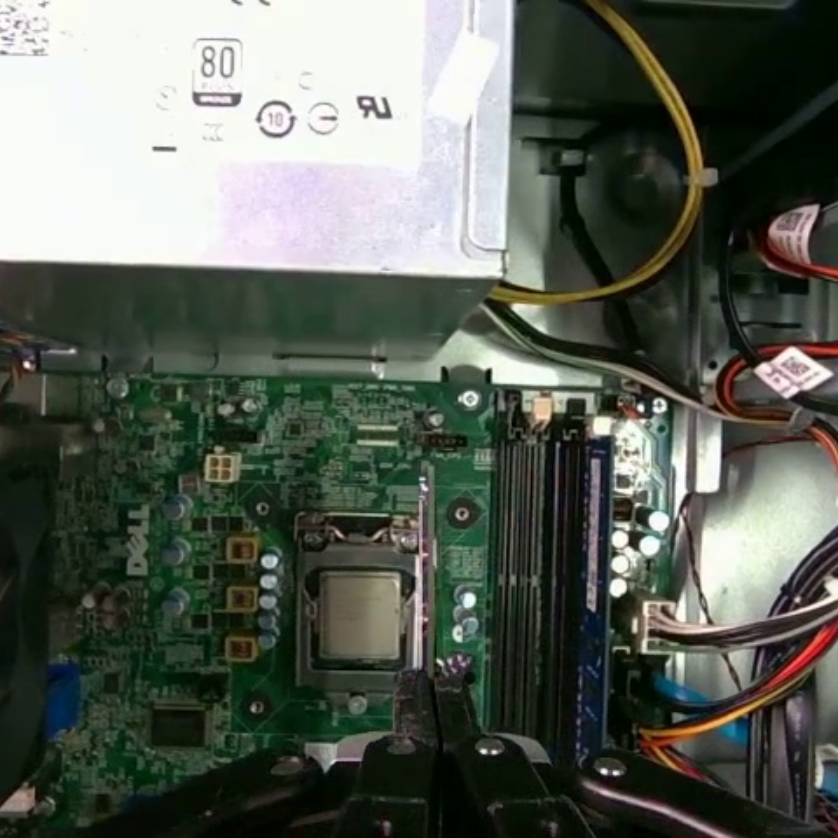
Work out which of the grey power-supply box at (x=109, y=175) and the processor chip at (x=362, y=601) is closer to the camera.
The grey power-supply box
